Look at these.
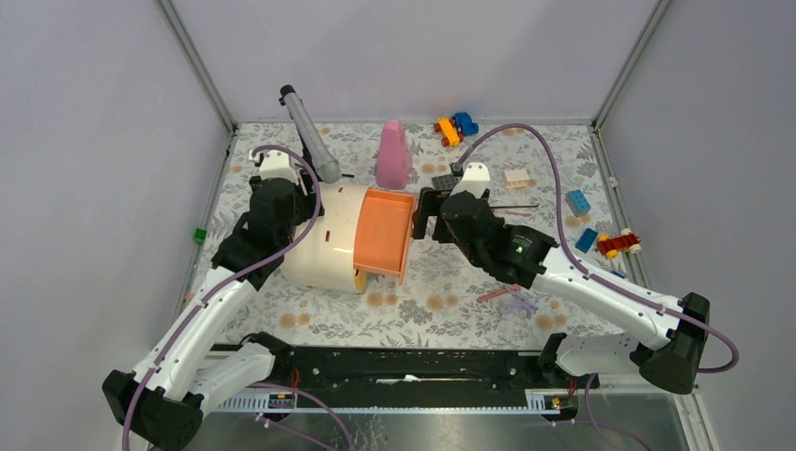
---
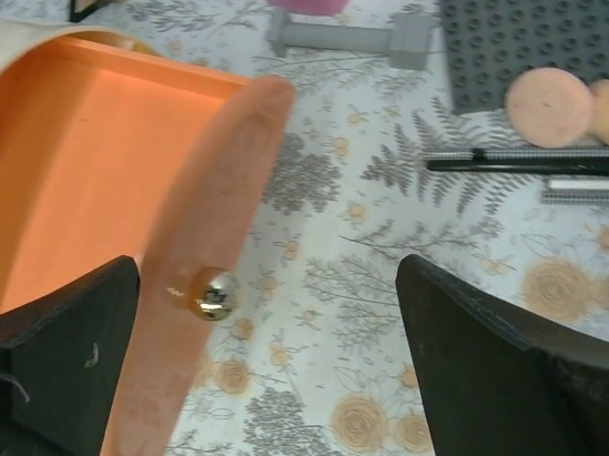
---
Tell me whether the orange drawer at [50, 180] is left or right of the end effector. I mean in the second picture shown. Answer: Left.
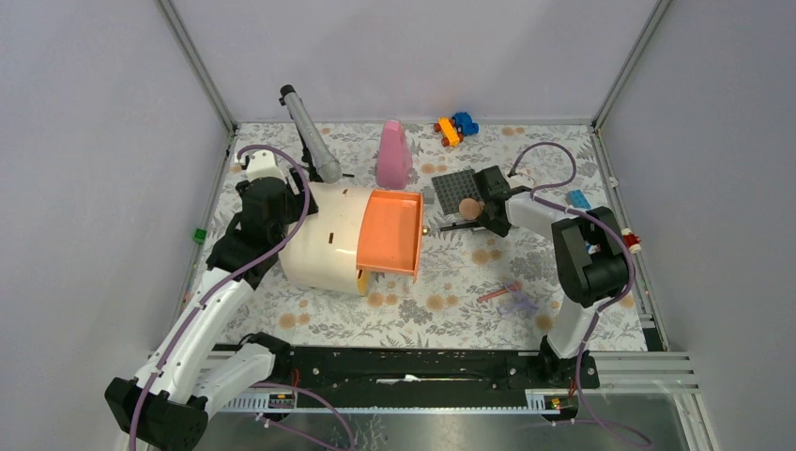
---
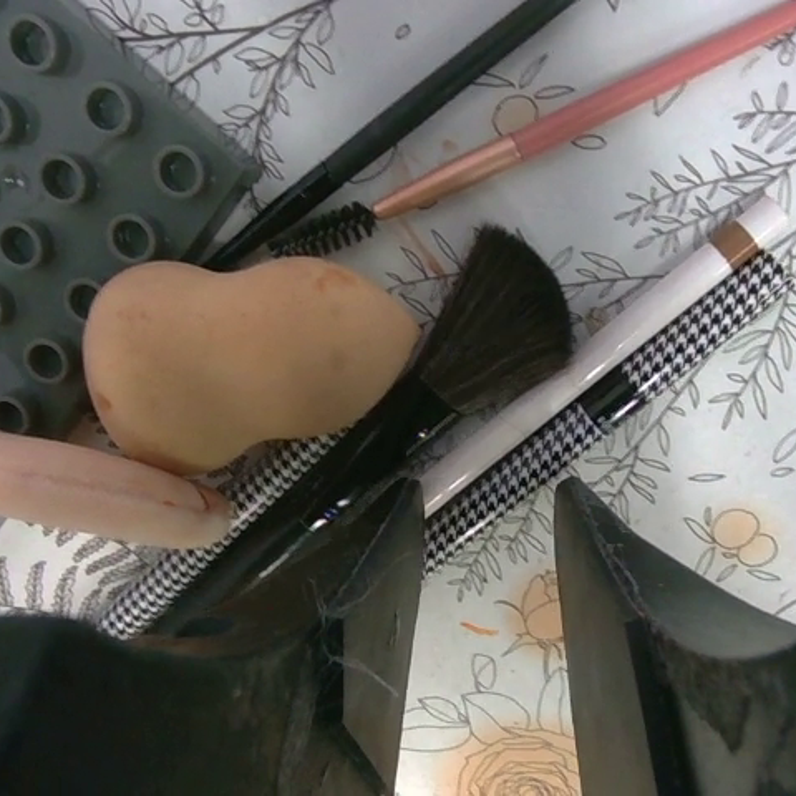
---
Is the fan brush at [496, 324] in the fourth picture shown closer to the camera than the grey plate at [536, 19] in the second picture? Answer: Yes.
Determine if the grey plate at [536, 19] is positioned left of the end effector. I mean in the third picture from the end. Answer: No.
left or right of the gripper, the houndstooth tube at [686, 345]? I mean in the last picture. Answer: Right.
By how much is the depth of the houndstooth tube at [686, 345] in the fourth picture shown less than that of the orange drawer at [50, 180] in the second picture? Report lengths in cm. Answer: 12.2 cm.
